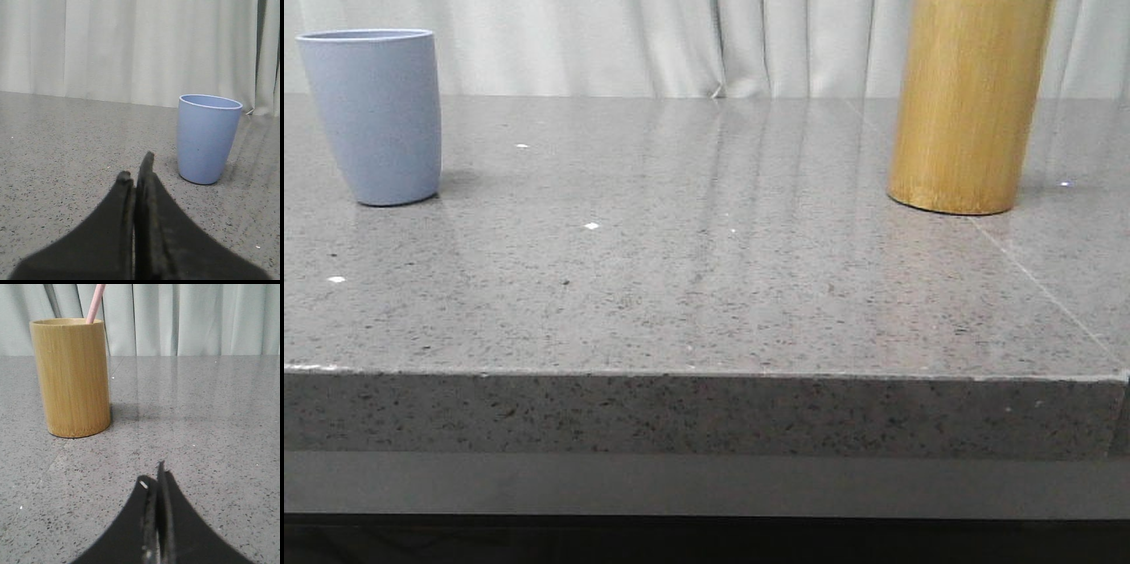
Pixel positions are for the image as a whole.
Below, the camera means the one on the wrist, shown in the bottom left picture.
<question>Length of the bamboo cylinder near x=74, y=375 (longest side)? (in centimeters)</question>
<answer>Roughly 15.0 cm.</answer>
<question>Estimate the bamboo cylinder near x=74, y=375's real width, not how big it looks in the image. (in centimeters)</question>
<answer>Close to 7.6 cm.</answer>
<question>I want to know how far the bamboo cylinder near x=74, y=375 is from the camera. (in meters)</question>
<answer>Roughly 0.315 m.</answer>
